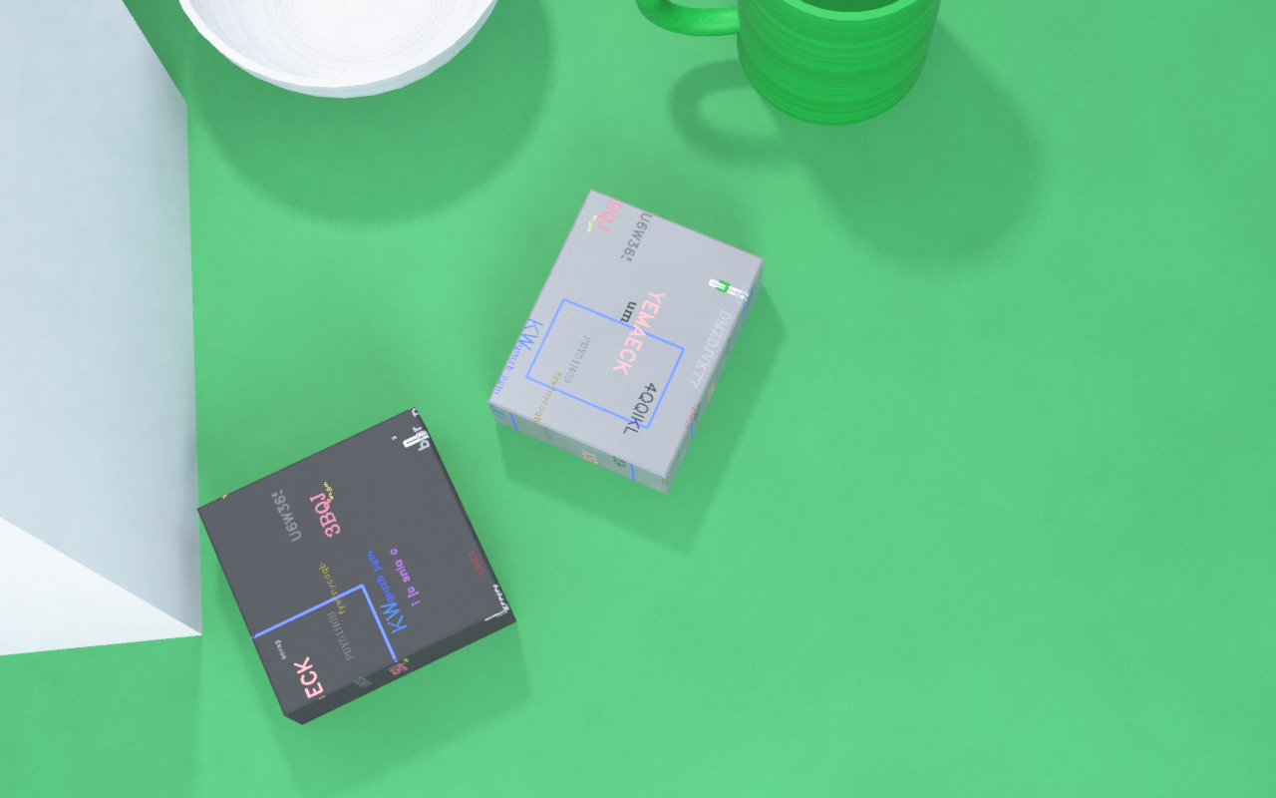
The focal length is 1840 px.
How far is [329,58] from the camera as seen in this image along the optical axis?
2.250 feet

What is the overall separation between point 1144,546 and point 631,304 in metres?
0.194

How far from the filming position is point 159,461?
0.601 metres

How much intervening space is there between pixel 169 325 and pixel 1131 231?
0.340 metres

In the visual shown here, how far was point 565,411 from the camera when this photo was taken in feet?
2.045

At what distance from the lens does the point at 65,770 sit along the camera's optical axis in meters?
0.622

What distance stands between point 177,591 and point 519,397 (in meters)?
0.130

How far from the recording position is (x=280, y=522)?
0.612 m

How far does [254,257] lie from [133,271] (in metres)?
0.082

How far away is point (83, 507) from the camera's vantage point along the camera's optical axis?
1.696 ft

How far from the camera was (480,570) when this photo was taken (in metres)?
0.605

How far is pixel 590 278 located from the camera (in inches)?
25.04

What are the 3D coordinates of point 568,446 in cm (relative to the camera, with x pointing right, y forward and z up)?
(-2.4, 63.5, -1.6)

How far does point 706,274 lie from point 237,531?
0.591ft

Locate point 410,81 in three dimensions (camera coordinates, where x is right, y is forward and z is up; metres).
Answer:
(-0.080, 0.650, 0.112)

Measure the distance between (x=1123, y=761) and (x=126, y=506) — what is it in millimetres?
332

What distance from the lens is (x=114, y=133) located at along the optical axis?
0.587 m

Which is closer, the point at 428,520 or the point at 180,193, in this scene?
the point at 428,520

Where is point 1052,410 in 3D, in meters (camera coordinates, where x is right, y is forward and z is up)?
(0.145, 0.644, -0.004)
